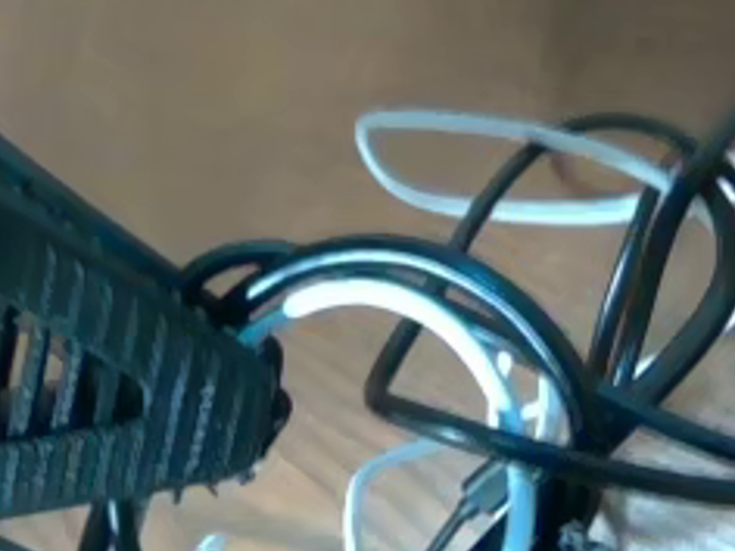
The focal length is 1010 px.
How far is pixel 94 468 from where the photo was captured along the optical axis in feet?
0.394

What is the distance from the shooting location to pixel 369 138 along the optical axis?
32.9 centimetres

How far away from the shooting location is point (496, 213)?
0.294 metres

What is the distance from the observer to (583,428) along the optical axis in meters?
0.123

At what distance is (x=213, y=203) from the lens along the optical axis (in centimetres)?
36.9

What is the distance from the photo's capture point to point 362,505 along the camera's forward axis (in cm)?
31.0

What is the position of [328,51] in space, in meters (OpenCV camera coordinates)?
(-0.013, -0.076, 0.345)

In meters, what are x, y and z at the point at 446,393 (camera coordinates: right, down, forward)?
(0.023, 0.035, 0.296)

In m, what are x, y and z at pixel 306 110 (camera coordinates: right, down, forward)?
(-0.021, -0.056, 0.347)

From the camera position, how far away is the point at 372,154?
327mm

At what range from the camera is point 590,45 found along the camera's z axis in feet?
0.930

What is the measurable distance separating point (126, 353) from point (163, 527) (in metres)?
0.261

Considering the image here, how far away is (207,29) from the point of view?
384mm

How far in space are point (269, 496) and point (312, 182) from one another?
0.106 meters

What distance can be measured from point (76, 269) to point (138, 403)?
0.72 inches
